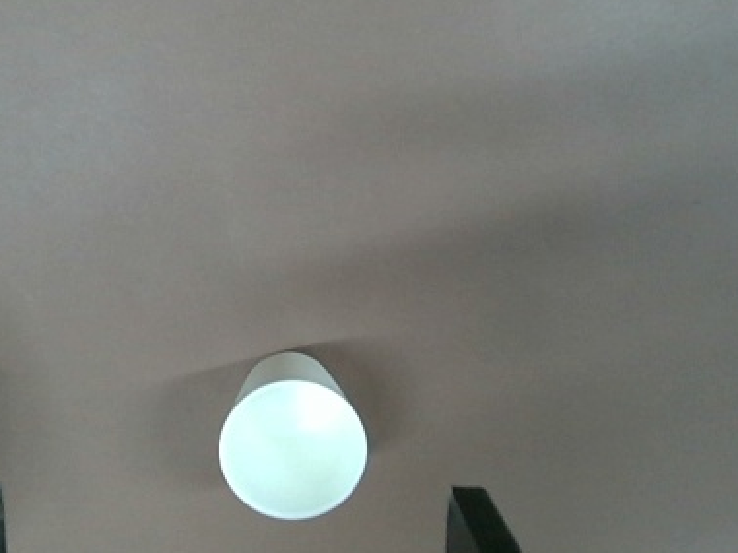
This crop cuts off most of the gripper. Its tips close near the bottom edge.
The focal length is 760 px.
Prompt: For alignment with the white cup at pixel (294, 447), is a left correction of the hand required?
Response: no

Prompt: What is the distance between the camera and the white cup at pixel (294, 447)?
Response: 15.4 in

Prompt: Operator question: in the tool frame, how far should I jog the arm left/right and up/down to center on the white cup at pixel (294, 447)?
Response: 0.8 in to the right, 2.5 in down

